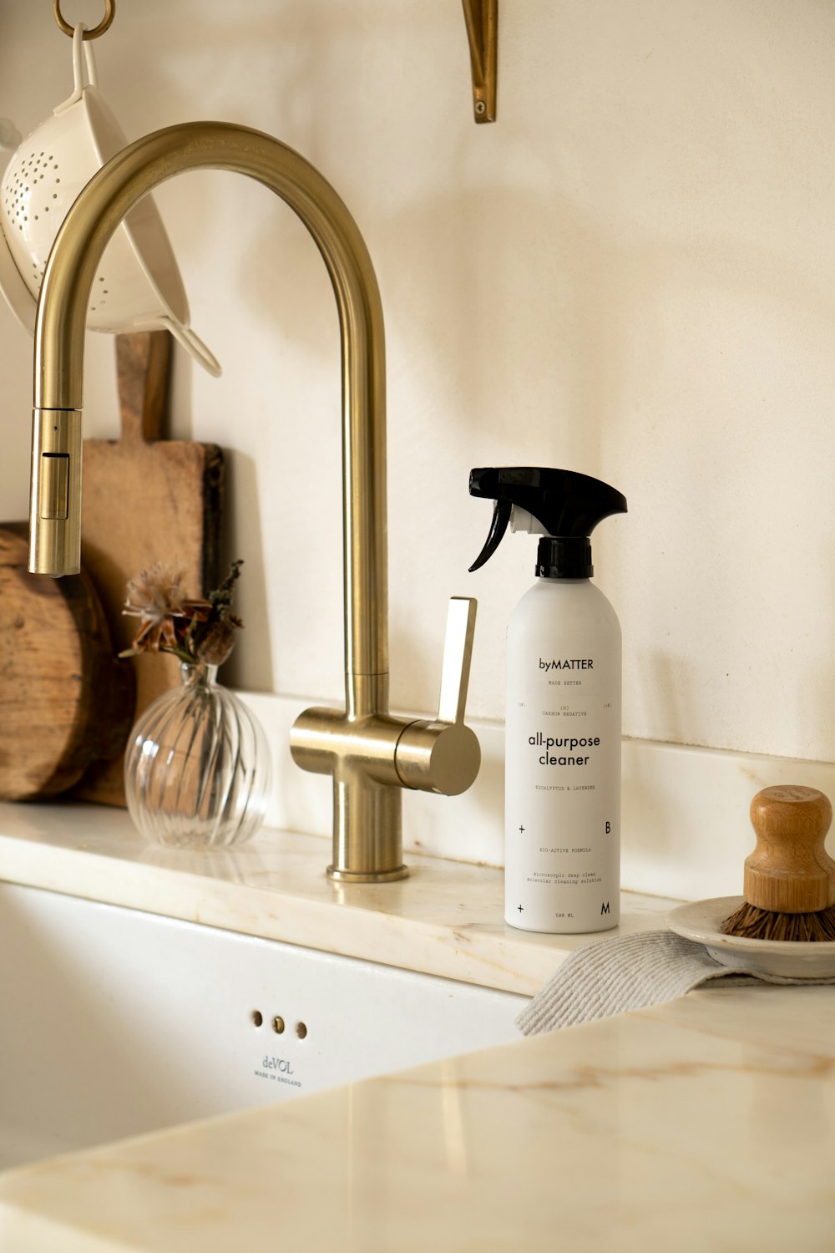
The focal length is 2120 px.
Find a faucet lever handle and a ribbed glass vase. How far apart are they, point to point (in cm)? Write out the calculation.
Faucet lever handle: pixel (447, 732), depth ≈ 124.6 cm
Ribbed glass vase: pixel (198, 766), depth ≈ 135.0 cm
Difference in the image plane ≈ 16.0 cm
Depth difference = 135.0 - 124.6 = 10.4 cm
Distance = √(difference in the image plane² + depth difference²) = √(16.0² + 10.4²) = 19.1 cm
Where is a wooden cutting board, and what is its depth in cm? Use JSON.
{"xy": [145, 519], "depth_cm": 147.2}
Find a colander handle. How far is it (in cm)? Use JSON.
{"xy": [80, 68], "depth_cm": 135.8}
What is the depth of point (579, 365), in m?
1.272
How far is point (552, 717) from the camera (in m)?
1.145
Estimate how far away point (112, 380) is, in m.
1.519
